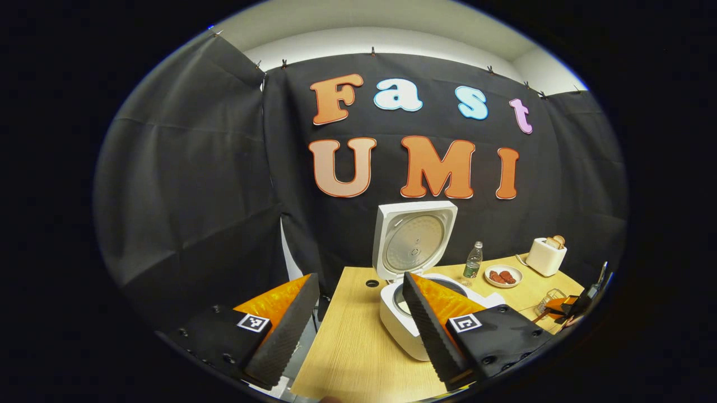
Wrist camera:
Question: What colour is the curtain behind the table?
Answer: Black

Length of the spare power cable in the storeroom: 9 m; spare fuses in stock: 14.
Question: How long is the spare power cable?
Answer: 9 m

Question: the spot at pixel (390,118) or the bottle @ (473,261) nearer to camera
Reply in plain English.
Answer: Closer: the bottle @ (473,261)

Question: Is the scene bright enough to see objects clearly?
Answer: Yes

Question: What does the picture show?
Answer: A fisheye view past two gripper fingers shows a wooden table with an open white rice cooker, a bottle, a plate of food and a toaster, in front of a black curtain with colourful letters.

